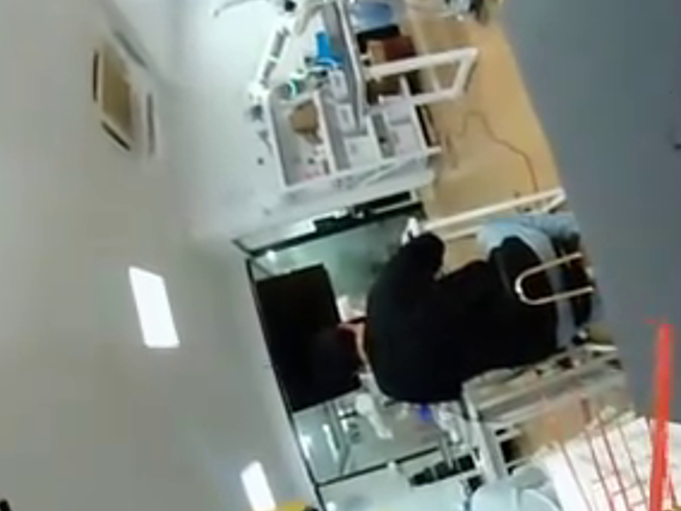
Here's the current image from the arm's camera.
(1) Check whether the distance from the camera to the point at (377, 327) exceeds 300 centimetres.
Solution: no
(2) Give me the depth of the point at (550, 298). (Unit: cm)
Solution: Somewhere near 138.7 centimetres.
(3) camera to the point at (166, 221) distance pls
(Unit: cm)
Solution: Depth: 446.8 centimetres.
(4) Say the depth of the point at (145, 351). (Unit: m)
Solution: Somewhere near 3.407 metres.
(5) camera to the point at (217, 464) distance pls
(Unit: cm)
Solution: The point at (217, 464) sits about 393.0 centimetres away.
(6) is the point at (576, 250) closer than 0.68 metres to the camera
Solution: no
